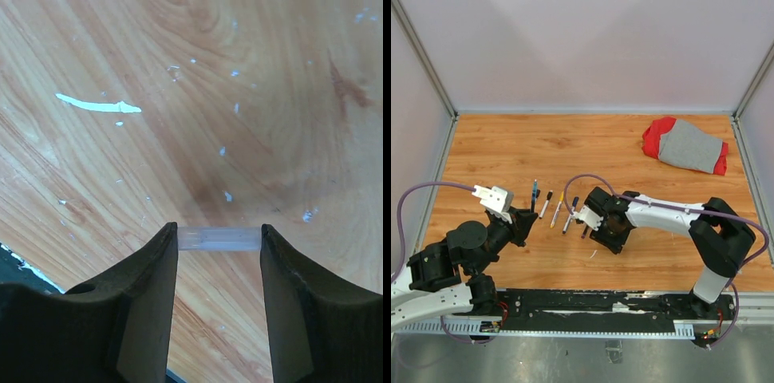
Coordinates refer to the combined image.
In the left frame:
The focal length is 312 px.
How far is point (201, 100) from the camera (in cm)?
12.4
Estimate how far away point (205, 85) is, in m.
0.121
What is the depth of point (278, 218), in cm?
16.2
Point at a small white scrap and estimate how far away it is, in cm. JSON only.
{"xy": [97, 107], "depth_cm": 12.7}
